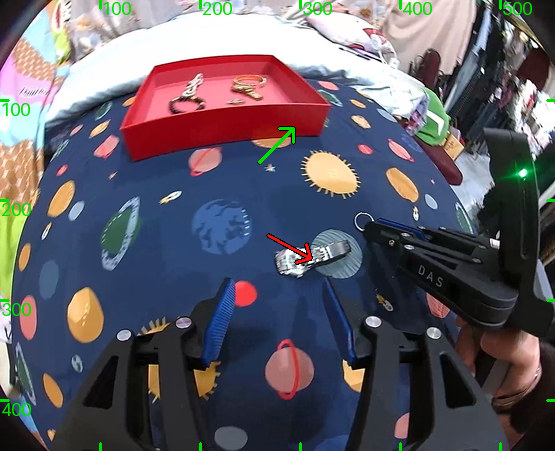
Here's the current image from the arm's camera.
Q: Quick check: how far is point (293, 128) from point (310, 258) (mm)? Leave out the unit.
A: 166
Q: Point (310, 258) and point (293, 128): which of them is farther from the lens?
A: point (293, 128)
